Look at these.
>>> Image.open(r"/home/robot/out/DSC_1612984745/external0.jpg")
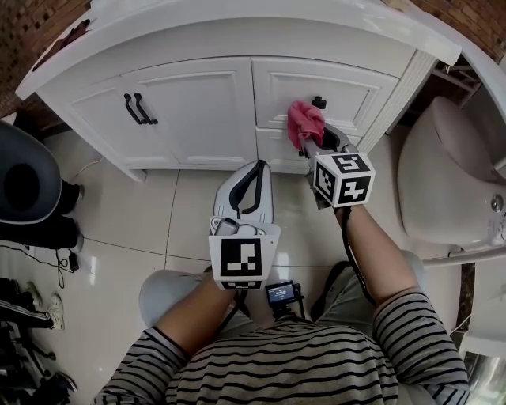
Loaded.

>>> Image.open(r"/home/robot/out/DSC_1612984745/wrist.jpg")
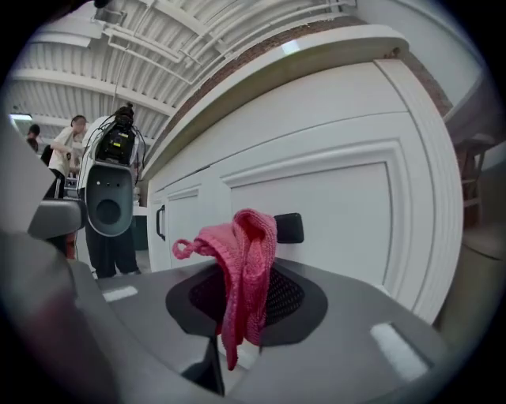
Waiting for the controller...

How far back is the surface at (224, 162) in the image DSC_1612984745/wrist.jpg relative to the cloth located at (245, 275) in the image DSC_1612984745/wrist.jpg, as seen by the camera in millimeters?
Approximately 120 mm.
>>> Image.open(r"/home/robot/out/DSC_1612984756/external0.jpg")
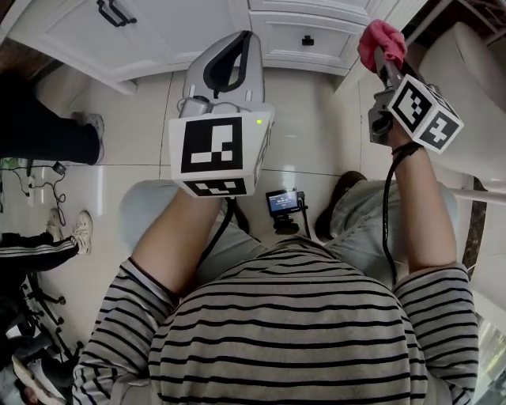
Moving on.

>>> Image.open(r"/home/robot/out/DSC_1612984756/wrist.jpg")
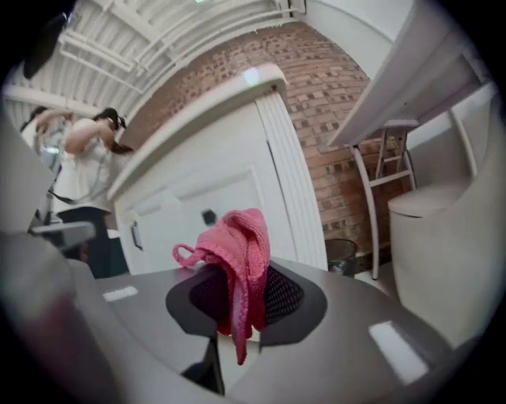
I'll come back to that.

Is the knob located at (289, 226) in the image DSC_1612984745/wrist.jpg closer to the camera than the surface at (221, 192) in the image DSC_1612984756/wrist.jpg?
Yes.
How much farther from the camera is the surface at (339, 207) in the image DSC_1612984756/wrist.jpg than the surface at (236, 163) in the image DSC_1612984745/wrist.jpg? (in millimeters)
371 mm.
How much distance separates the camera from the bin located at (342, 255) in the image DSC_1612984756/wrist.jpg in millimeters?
Approximately 516 mm.
